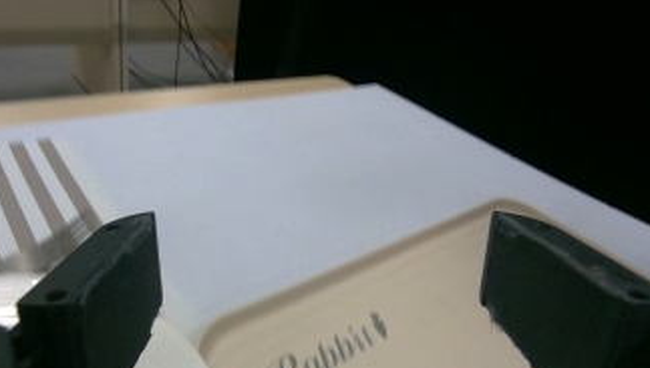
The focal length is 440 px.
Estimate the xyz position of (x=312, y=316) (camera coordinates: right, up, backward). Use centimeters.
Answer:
(-0.8, -8.7, -28.2)

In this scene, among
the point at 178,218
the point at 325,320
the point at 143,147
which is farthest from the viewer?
the point at 143,147

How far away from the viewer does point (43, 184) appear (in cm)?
33.2

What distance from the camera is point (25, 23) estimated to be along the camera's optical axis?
1278 millimetres

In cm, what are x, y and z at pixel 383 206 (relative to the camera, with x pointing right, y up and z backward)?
(5.5, -2.2, -42.6)

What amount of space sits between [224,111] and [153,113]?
8.4 cm

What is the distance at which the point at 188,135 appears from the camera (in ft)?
1.487

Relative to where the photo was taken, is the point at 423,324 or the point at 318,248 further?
the point at 318,248

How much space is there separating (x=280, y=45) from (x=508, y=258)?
1.565 metres

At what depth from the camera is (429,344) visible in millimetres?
286

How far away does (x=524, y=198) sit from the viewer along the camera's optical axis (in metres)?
0.511

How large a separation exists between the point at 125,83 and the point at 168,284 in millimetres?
1643

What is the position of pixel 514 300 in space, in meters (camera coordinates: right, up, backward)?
(0.039, -0.024, -0.092)

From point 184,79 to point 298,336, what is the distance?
199.4 cm

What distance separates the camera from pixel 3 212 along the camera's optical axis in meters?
0.295

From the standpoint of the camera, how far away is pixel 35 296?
6.0cm

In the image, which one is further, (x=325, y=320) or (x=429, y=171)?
(x=429, y=171)

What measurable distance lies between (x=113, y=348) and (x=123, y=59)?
5.885 feet

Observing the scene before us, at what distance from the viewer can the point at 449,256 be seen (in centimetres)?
37.5

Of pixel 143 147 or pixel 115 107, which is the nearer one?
pixel 143 147

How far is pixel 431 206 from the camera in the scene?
447 millimetres

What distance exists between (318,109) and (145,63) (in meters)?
1.665

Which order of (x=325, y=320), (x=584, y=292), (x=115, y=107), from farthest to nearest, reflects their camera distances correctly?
(x=115, y=107), (x=325, y=320), (x=584, y=292)
